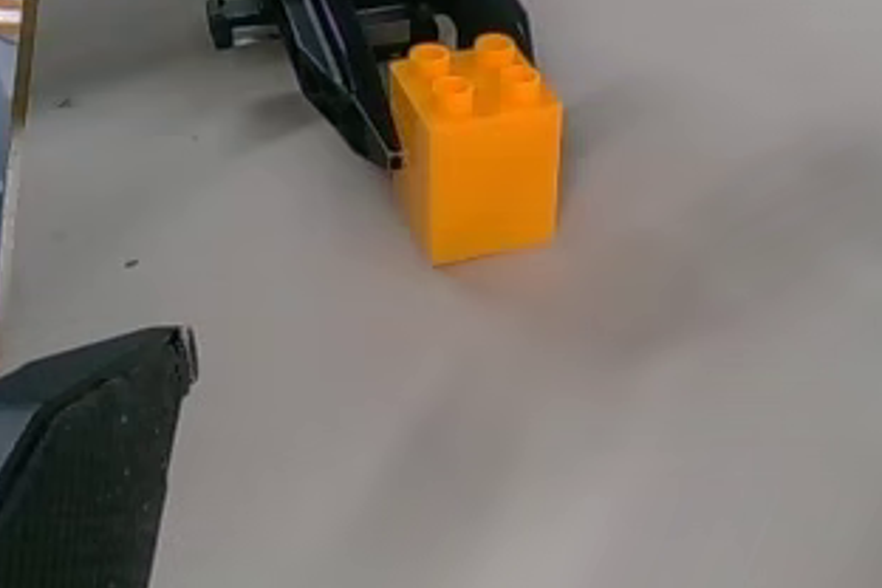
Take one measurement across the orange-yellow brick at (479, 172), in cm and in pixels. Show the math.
Physical size: about 4.9 cm
Edge pixels: (473, 50), (484, 253)
Size in pixels = sqrt((484 - 473)^2 + (253 - 50)^2) = 203 px
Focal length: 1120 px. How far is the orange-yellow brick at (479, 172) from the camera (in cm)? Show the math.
Depth = focal length * physical size / size in pixels = 1120 * 4.9 / 203 = 27.0 cm
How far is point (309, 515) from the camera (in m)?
0.217
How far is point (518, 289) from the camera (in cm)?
26.9
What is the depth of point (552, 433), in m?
0.231
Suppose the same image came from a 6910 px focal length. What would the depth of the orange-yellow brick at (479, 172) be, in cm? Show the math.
Depth = focal length * physical size / size in pixels = 6910 * 4.9 / 203 = 166.8 cm
